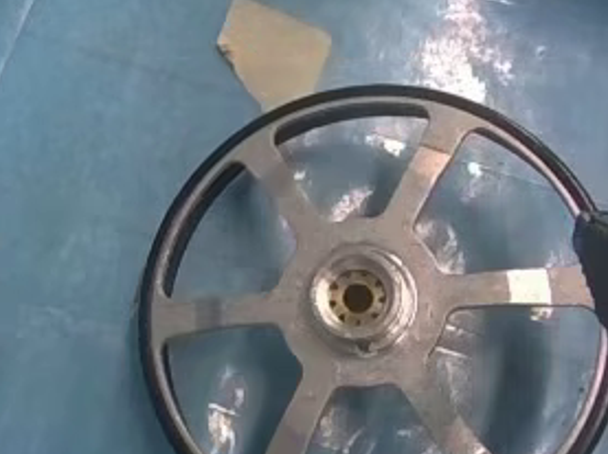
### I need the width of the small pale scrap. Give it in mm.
~24 mm

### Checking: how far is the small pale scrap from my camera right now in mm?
~190 mm

